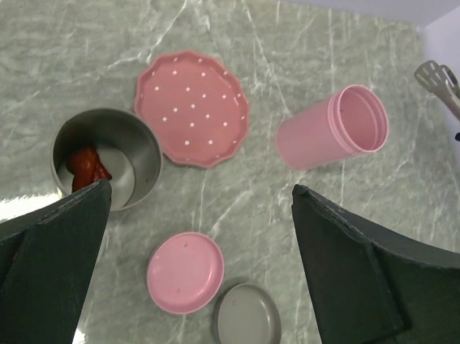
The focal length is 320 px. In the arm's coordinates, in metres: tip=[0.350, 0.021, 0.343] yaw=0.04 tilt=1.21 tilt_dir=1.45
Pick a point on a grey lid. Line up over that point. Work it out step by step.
Grey lid: pixel (247, 318)
Spot straight below the gripper: (114, 228)
Offset right in the image ≈ 0.210 m
Offset up in the image ≈ -0.128 m
Image right, in the arm's axes = (cos(yaw), sin(yaw)) = (cos(0.04), sin(0.04)) = (0.999, 0.040)
Image up, in the arm's axes = (-sin(yaw), cos(yaw)) = (-0.040, 0.999)
Move = offset right · image right + offset up · image up = 0.210 · (0.999, 0.040) + (-0.128) · (-0.040, 0.999) = (0.215, -0.119) m
New position = tip + move = (0.350, 0.021) + (0.215, -0.119) = (0.565, -0.098) m
Length of the move = √(0.215² + (-0.119)²) = 0.246 m
Lined up before the move (within 0.02 m)? 0.246 ≥ 0.02, so no
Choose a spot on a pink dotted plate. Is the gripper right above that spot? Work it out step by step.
Pink dotted plate: pixel (191, 101)
Spot straight below the gripper: (114, 228)
Offset right in the image ≈ 0.101 m
Offset up in the image ≈ 0.208 m
Image right, in the arm's axes = (cos(yaw), sin(yaw)) = (cos(0.04), sin(0.04)) = (0.999, 0.040)
Image up, in the arm's axes = (-sin(yaw), cos(yaw)) = (-0.040, 0.999)
Move = offset right · image right + offset up · image up = 0.101 · (0.999, 0.040) + 0.208 · (-0.040, 0.999) = (0.093, 0.212) m
New position = tip + move = (0.350, 0.021) + (0.093, 0.212) = (0.443, 0.233) m
Length of the move = √(0.093² + 0.212²) = 0.232 m
Lined up (within 0.02 m)? 0.232 ≥ 0.02, so no
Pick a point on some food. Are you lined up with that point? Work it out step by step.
Food: pixel (87, 168)
Spot straight below the gripper: (114, 228)
Offset right in the image ≈ -0.045 m
Offset up in the image ≈ 0.072 m
Image right, in the arm's axes = (cos(yaw), sin(yaw)) = (cos(0.04), sin(0.04)) = (0.999, 0.040)
Image up, in the arm's axes = (-sin(yaw), cos(yaw)) = (-0.040, 0.999)
Move = offset right · image right + offset up · image up = -0.045 · (0.999, 0.040) + 0.072 · (-0.040, 0.999) = (-0.048, 0.070) m
New position = tip + move = (0.350, 0.021) + (-0.048, 0.070) = (0.302, 0.091) m
Length of the move = √((-0.048)² + 0.070²) = 0.085 m
Lined up (within 0.02 m)? 0.085 ≥ 0.02, so no
